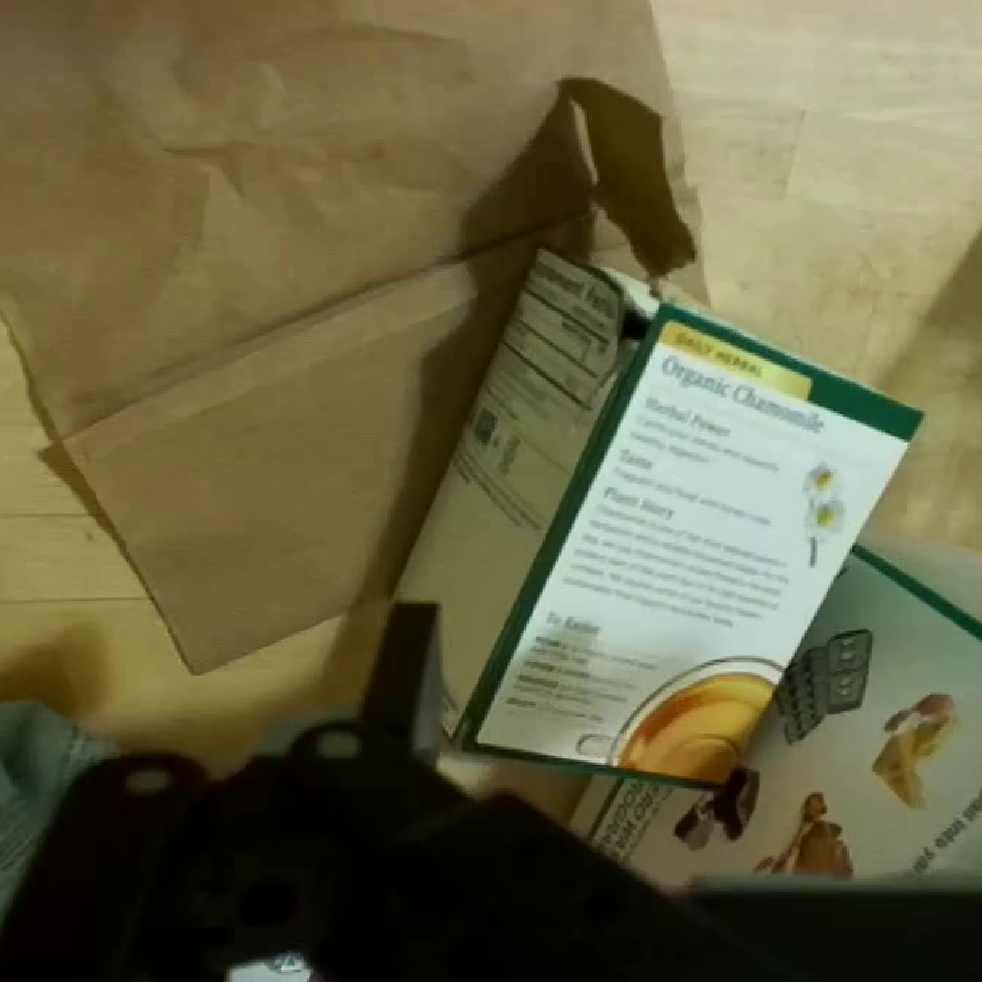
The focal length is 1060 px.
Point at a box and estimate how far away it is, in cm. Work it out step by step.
Location: (669, 468)
Opposite edges: (535, 758), (732, 329)
Span in pixels = √((732 − 535)² + (758 − 329)²) = 472 px
Real span ≈ 10.7 cm
Depth = focal length × real span ÷ span in pixels = 1060 × 10.7 ÷ 472 = 24.0 cm
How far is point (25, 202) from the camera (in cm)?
22.9
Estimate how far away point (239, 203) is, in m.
0.243
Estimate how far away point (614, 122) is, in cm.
24.2
